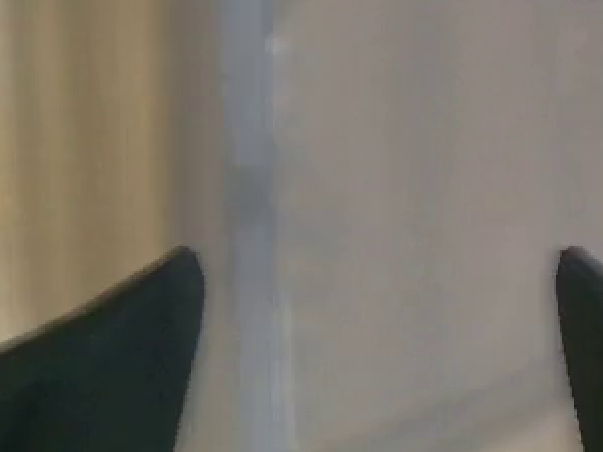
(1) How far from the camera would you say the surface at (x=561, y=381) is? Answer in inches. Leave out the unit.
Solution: 15.9
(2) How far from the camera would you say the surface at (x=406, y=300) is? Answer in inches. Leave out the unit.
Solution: 12.7
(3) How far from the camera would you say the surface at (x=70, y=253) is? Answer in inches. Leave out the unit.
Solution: 9.3
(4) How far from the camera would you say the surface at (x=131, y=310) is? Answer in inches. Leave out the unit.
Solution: 4.6
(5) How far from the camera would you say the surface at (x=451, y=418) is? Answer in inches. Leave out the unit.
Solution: 13.9
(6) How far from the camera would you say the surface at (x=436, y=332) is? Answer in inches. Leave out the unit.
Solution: 13.3
